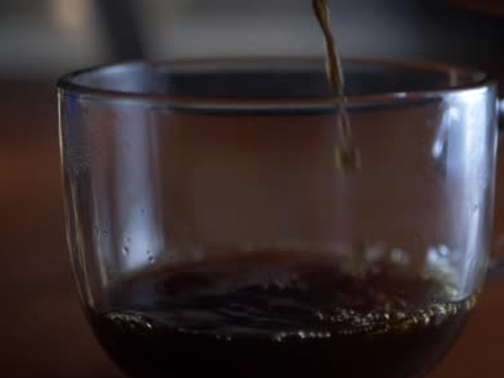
How long is the glass mug rim please? -> 8.8 centimetres
From where this photo was taken, how far away is the glass mug rim? -> 31.3 centimetres
